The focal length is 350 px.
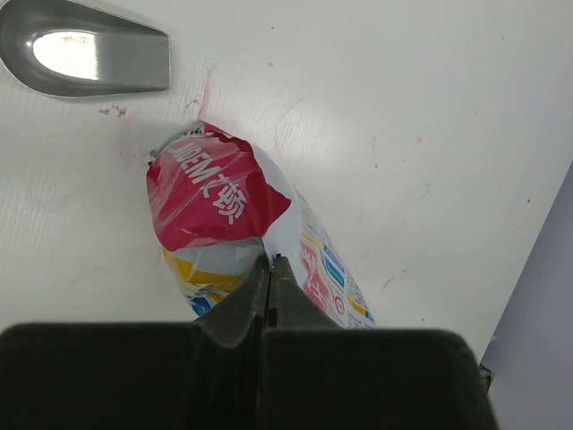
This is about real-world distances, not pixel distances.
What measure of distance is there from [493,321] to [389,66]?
0.580m

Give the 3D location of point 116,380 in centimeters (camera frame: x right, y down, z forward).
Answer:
(-1.5, 1.4, 3.1)

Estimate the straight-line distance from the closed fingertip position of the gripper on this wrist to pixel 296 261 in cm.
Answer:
2.2

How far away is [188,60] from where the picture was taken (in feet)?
1.229

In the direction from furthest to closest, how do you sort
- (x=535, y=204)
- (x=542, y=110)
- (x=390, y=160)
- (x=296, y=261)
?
(x=535, y=204) → (x=542, y=110) → (x=390, y=160) → (x=296, y=261)

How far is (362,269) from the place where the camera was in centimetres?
55.2

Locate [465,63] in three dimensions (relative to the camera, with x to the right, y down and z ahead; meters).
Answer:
(0.264, -0.234, 0.520)

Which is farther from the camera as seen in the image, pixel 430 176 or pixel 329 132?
pixel 430 176

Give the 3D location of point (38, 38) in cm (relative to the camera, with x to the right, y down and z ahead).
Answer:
(-22.9, -16.6, 31.8)

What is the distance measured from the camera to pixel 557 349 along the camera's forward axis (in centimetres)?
68.2

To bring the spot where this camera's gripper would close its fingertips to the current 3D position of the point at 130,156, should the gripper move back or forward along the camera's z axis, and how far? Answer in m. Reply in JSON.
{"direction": "forward", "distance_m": 0.229}

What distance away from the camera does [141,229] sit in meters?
0.404

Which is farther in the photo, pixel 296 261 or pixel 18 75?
pixel 18 75

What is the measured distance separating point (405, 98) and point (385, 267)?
0.260m

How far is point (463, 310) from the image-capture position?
2.244 ft

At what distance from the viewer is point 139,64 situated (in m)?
0.355

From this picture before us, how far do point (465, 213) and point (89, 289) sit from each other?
0.586m

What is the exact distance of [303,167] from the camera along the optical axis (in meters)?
0.463

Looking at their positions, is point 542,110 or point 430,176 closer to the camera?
point 430,176

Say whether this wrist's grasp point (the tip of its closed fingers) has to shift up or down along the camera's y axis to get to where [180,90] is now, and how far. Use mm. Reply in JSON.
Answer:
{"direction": "up", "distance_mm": 159}

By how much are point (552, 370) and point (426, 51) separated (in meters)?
0.654

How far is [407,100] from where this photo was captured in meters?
0.499

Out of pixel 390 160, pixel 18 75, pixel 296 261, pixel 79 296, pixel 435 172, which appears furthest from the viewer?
pixel 435 172

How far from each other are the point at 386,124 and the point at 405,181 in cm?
9.5

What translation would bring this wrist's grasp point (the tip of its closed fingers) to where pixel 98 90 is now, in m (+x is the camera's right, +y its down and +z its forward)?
(-0.184, -0.148, 0.197)

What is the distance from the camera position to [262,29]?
0.396m

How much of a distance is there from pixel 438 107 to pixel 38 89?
50.4cm
